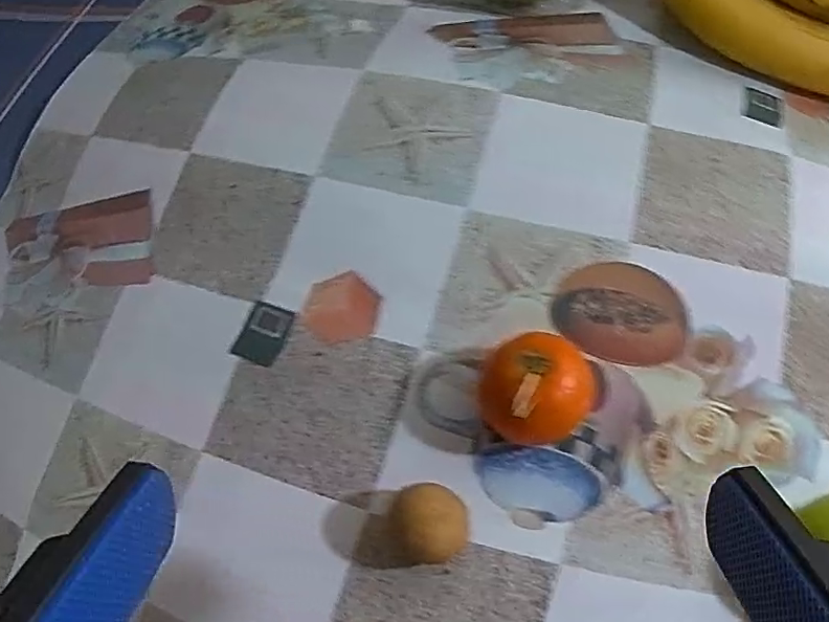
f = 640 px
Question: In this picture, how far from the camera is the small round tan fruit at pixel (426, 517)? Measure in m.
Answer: 0.18 meters

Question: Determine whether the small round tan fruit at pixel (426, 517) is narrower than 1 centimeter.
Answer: no

